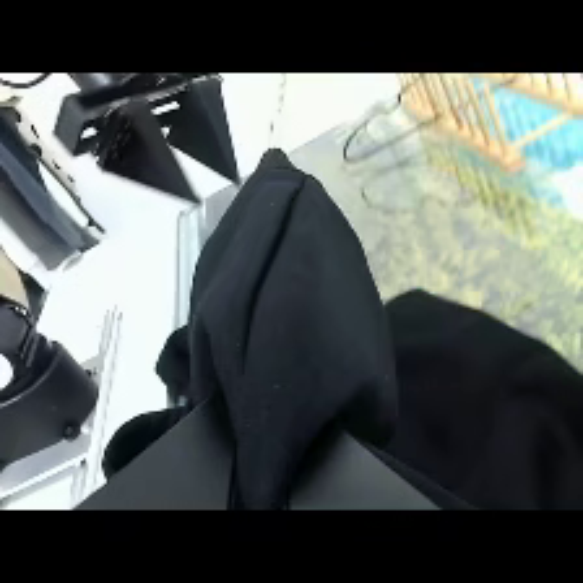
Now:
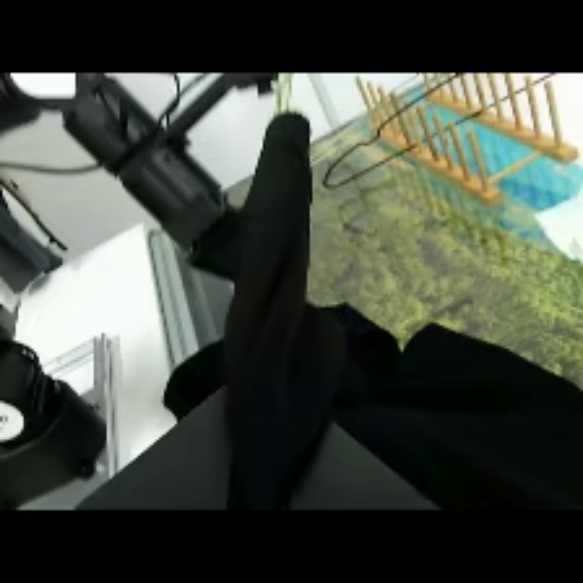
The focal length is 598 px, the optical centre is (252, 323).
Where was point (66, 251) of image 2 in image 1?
[104, 233]
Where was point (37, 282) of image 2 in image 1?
[72, 260]
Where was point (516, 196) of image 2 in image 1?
[542, 162]
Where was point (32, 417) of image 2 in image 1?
[21, 372]
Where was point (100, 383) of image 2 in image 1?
[103, 351]
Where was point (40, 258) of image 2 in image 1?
[74, 238]
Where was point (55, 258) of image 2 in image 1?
[93, 240]
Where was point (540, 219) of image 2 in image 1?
[563, 184]
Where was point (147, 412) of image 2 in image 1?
[140, 379]
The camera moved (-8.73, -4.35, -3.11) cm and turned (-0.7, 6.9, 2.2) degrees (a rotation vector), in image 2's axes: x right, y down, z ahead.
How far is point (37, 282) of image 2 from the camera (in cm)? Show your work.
Same point in image 1: (72, 260)
Lens distortion: small
Corrected for the turn = (72, 260) rotated by (0.7, -6.9, -2.2) degrees = (-13, 258)
Parallax in x = -13 − 37 = -50 px
Pixels from centre = -13 − 252 = -265 px
Depth = (focal length × move right − pixels from centre × move ahead) ÷ parallax = (598 × (-8.73) − (-265) × (-3.11)) ÷ (-50) = (-5220.54 − 824.15) ÷ (-50) = -6044.69 ÷ (-50) = 120.9 cm
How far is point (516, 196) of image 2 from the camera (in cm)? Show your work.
Same point in image 1: (542, 162)
Lens distortion: small
Corrected for the turn = (542, 162) rotated by (0.7, -6.9, -2.2) degrees = (452, 153)
Parallax in x = 452 − 516 = -64 px
Pixels from centre = 452 − 252 = 200 px
Depth = (focal length × move right − pixels from centre × move ahead) ÷ parallax = (598 × (-8.73) − 200 × (-3.11)) ÷ (-64) = (-5220.54 − (-622)) ÷ (-64) = -4598.54 ÷ (-64) = 71.9 cm
